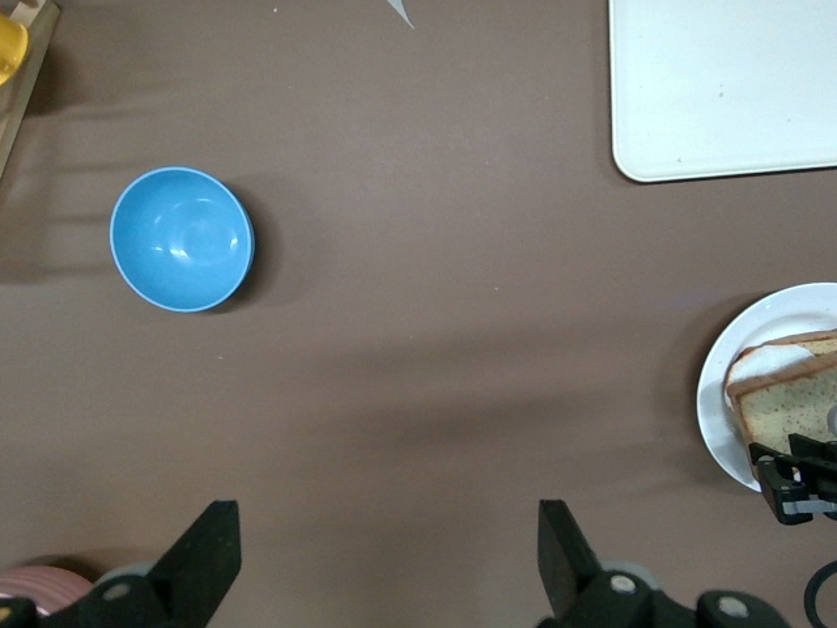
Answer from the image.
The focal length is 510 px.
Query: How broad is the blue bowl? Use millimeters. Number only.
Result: 133
